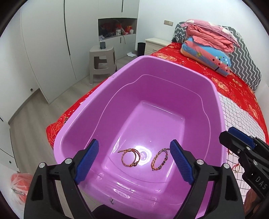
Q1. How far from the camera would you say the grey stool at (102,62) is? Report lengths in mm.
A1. About 1234 millimetres.

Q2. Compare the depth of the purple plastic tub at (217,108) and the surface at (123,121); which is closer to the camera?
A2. The purple plastic tub at (217,108).

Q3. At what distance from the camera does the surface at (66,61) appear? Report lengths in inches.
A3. About 38 inches.

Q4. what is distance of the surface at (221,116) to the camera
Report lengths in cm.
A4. About 16 centimetres.

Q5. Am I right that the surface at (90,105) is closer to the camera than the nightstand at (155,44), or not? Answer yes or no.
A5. Yes.

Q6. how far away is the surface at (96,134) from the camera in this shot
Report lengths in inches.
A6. About 8 inches.

